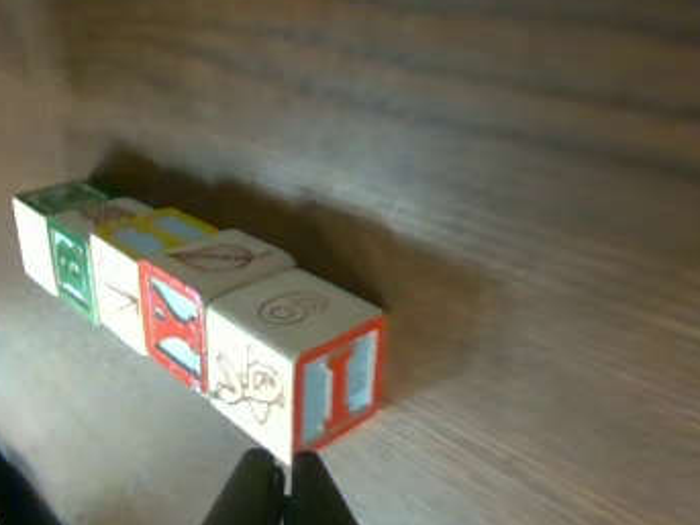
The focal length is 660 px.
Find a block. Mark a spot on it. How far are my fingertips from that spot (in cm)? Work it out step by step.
Where the fingertips would meet: at (276, 482), depth: about 9.5 cm
Block: at (294, 331), depth: about 14.4 cm
Forward = object depth - fingertip depth = 14.4 - 9.5 = 4.9 cm
Right of the fingertips: about 0.4 cm
Down from the fingertips: about -1.5 cm
Straight-line distance = sqrt(forward^2 + right^2 + down^2) = sqrt(4.9^2 + 0.4^2 + (-1.5)^2) = 5.1 cm
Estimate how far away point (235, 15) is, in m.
0.168
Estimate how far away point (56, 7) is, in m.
0.242
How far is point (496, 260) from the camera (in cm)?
12.8
